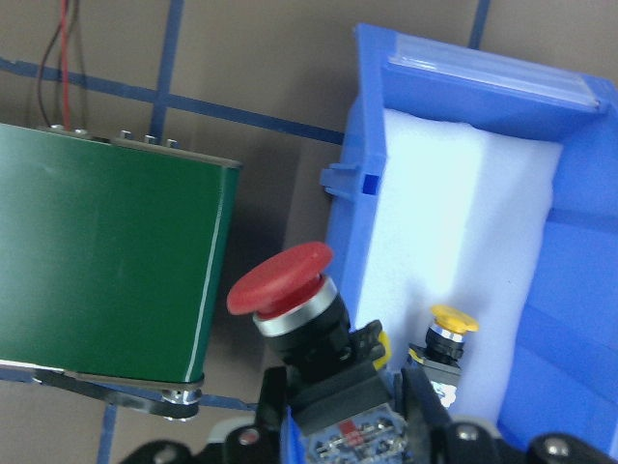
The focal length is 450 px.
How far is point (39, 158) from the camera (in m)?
0.273
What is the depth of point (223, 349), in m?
0.379
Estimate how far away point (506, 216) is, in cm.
36.3
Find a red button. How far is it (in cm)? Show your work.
Position in the image: (286, 280)
Edge pixels: (230, 313), (332, 254)
Size in pixels = √((332 − 230)² + (313 − 254)²) = 118 px
Real size ≈ 4.1 cm
Depth = focal length × real size ÷ size in pixels = 450 × 4.1 ÷ 118 = 15.6 cm
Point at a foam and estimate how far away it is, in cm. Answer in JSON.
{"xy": [464, 200], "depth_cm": 35.6}
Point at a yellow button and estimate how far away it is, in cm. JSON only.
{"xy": [451, 319], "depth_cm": 33.7}
